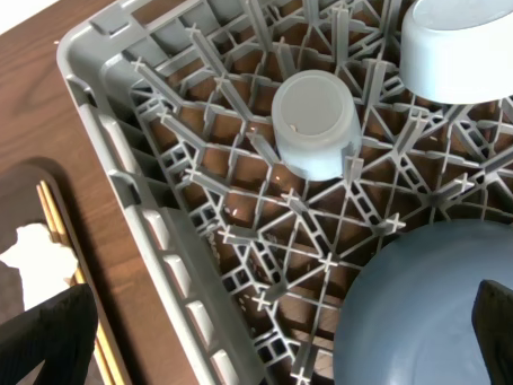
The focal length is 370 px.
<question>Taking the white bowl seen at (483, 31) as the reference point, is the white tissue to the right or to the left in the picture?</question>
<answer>Left</answer>
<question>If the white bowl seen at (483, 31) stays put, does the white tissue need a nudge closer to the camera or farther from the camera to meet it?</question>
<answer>Closer</answer>
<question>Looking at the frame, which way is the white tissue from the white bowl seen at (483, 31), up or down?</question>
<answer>Down</answer>
